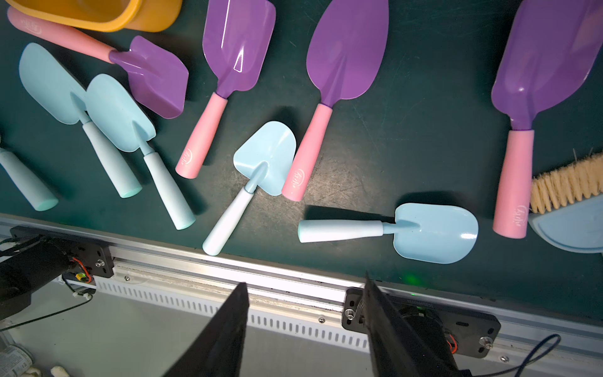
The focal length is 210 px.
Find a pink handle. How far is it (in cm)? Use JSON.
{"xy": [512, 210], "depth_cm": 21.0}
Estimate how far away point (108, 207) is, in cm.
34.0
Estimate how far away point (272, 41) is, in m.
0.222
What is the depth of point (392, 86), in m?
0.217
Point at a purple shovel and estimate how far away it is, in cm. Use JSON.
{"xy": [346, 50], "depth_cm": 20.9}
